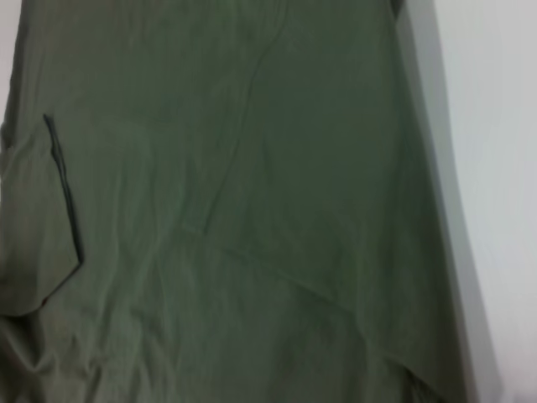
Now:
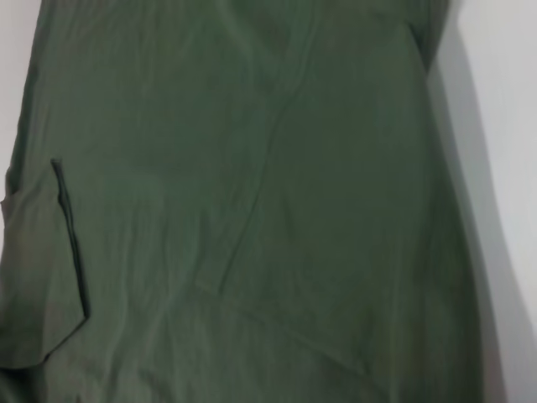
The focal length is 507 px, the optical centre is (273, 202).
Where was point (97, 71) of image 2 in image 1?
[86, 25]
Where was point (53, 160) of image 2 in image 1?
[45, 115]
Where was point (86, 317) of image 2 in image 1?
[80, 263]
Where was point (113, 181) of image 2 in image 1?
[103, 133]
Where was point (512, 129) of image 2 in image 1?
[473, 70]
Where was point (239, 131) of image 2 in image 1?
[223, 80]
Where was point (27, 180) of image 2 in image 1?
[20, 135]
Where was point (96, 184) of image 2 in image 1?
[87, 136]
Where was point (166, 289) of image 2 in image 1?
[155, 233]
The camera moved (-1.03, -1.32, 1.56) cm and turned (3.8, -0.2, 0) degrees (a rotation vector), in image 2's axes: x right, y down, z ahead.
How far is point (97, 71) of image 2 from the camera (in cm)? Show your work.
In image 1: (86, 25)
Lens distortion: small
Corrected for the turn = (86, 25) rotated by (-3.8, 0.2, 0) degrees = (92, 62)
Disparity in y = 62 - 71 = -9 px, too small to triangulate
Depth by eye ≈ 50.2 cm
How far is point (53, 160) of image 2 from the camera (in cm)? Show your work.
In image 1: (45, 115)
Lens distortion: small
Corrected for the turn = (45, 115) rotated by (-3.8, 0.2, 0) degrees = (49, 149)
Disparity in y = 149 - 160 = -11 px
Pixels from centre = 149 - 202 = -53 px
Depth = (focal length × move down - pixels from centre × move ahead) / disparity = (507 × (-1.32) - (-53) × 1.56) / (-11) = (-669.24 - (-82.68)) / (-11) = -586.56 / (-11) = 53.3 cm
